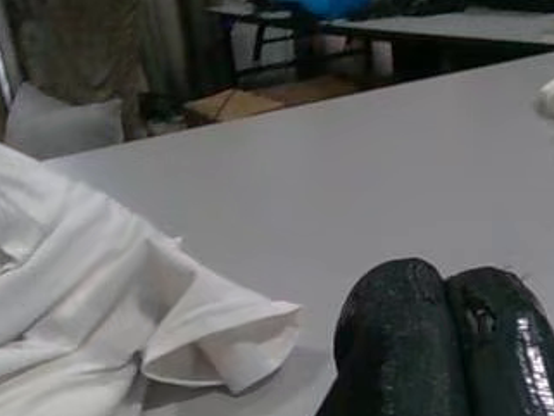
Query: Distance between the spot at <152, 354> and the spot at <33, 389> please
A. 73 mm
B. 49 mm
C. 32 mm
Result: B.
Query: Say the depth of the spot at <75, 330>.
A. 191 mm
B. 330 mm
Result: B.
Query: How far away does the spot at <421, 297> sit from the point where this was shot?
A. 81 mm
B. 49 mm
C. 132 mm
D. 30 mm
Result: A.
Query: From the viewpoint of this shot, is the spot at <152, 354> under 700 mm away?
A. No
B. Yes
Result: B.
